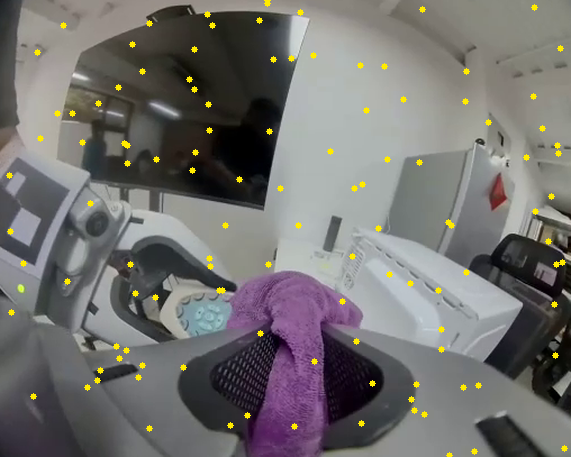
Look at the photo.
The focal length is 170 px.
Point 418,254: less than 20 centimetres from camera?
nope
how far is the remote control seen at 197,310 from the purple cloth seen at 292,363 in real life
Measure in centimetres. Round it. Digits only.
8
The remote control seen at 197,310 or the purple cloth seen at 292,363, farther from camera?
remote control
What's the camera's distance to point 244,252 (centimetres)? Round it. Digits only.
114
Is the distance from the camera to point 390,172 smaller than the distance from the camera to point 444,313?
nope
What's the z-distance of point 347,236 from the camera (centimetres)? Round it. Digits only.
112
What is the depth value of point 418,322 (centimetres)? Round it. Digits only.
20
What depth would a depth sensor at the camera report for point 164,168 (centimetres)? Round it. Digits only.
49
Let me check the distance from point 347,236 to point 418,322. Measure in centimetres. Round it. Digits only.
95
